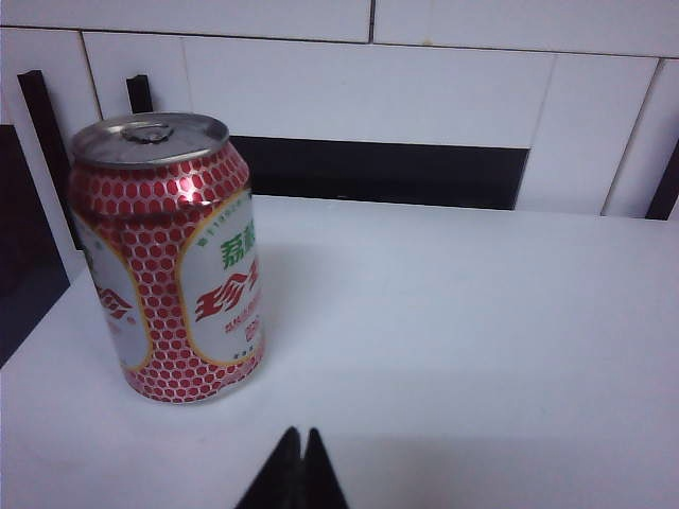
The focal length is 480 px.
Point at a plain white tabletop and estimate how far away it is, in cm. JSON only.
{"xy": [446, 319], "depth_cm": 26.8}
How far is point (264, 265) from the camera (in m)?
0.301
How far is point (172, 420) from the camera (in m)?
0.207
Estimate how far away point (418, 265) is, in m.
0.310
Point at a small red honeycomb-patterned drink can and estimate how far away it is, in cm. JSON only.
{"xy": [164, 260], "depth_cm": 16.8}
